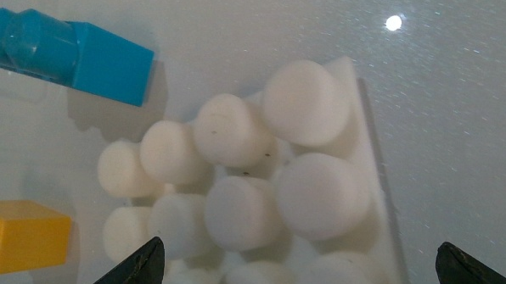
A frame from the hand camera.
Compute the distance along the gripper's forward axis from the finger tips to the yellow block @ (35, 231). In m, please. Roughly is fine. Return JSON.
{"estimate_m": 0.09}

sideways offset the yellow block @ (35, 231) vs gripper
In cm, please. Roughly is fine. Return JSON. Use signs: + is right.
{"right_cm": -16}

